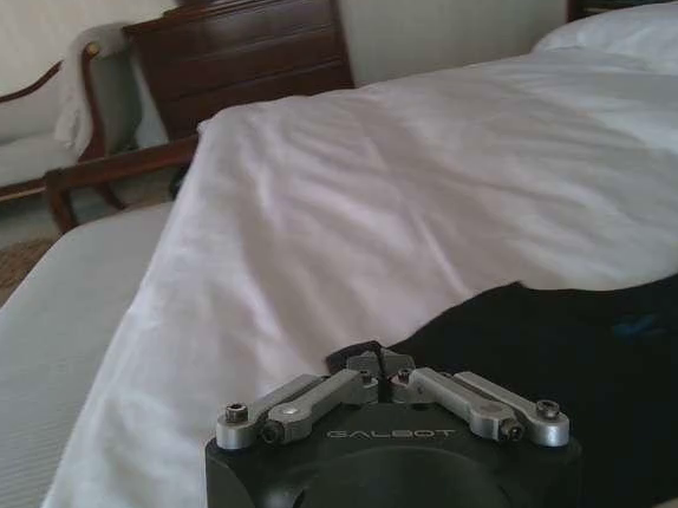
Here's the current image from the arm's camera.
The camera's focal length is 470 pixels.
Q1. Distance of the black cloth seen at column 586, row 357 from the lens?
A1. 358 mm

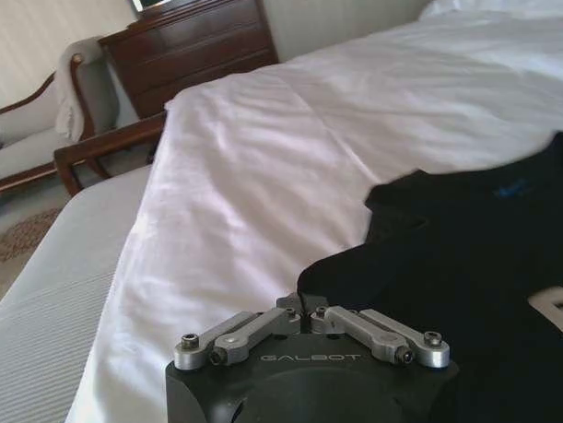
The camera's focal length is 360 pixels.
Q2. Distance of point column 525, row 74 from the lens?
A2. 650 mm

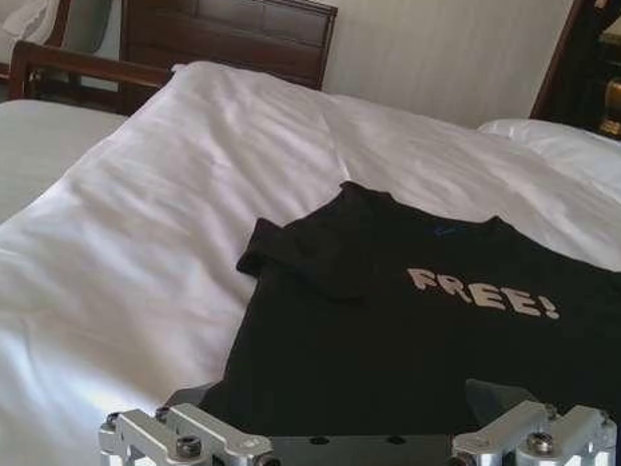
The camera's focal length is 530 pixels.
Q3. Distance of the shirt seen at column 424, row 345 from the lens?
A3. 451 mm

